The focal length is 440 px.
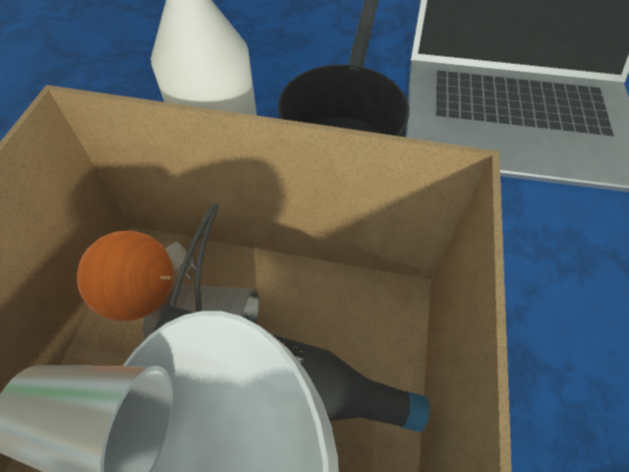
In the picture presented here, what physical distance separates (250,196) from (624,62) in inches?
26.30

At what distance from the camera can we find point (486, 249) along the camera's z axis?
329 millimetres

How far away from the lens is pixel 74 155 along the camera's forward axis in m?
0.446

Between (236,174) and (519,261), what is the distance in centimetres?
36.7

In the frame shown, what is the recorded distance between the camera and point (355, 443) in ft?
1.446

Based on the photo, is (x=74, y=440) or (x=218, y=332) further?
(x=218, y=332)

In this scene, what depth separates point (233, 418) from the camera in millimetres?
322

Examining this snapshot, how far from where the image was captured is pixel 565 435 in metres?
0.449

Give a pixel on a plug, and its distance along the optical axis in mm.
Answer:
[178, 258], 528 mm

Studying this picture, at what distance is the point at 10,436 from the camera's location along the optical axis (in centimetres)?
25.3

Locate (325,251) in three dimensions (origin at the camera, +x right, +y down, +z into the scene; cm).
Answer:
(1.4, 1.8, 53.5)

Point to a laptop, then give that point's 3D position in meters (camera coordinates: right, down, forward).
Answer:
(527, 86), at (0.346, -0.244, 0.724)

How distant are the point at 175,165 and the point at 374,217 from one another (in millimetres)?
211

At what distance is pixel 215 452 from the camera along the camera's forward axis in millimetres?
321

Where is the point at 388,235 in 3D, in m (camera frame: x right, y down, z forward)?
(0.080, -0.001, 0.481)

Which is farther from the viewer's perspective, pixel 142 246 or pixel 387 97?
pixel 387 97

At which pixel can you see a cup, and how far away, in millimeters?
(82, 416), 243 millimeters

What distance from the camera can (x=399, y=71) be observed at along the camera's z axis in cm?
76.2

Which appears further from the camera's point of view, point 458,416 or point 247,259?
point 247,259

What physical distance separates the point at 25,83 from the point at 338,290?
24.99 inches
